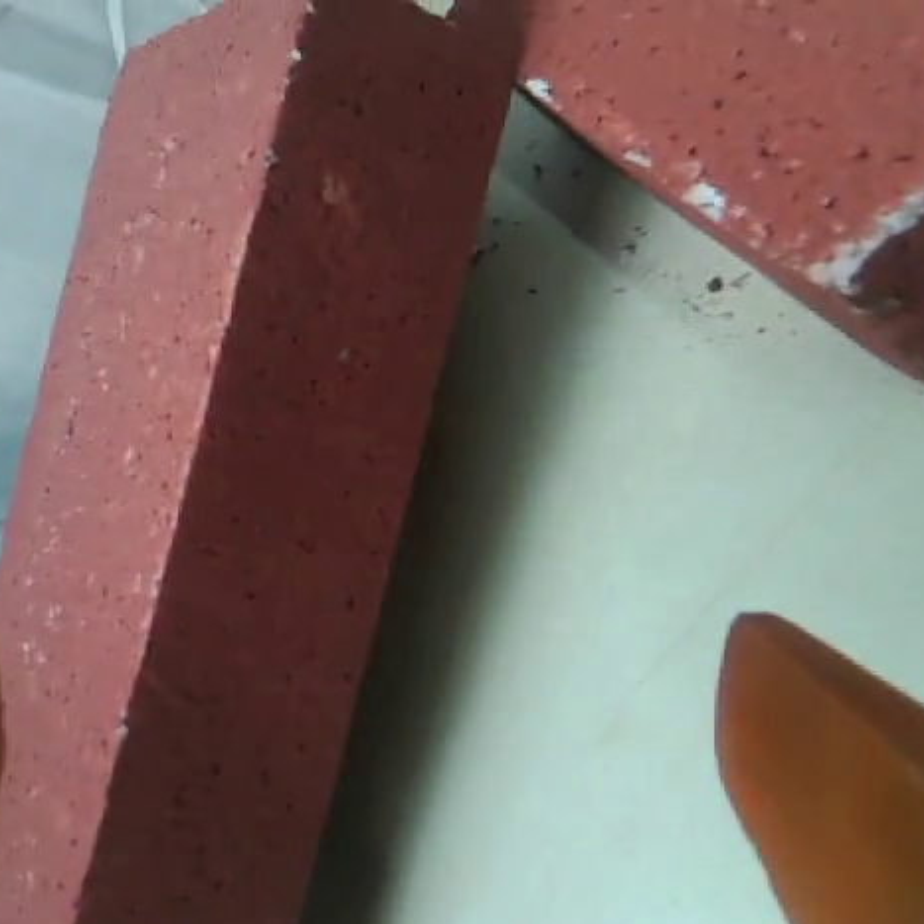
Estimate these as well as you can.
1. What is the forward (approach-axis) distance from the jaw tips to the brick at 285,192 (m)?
about 0.079 m
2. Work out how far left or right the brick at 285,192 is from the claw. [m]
0.013 m to the left
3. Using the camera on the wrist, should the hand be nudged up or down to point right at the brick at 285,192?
up
